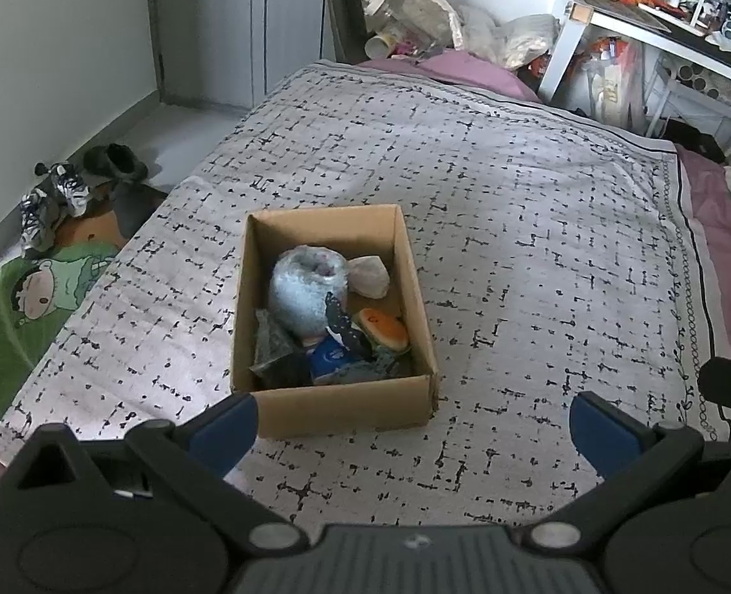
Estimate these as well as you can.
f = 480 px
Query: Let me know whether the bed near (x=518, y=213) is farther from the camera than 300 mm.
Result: yes
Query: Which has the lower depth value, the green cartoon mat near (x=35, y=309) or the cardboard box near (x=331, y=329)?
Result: the cardboard box
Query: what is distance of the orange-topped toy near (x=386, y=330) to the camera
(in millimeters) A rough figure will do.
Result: 437 mm
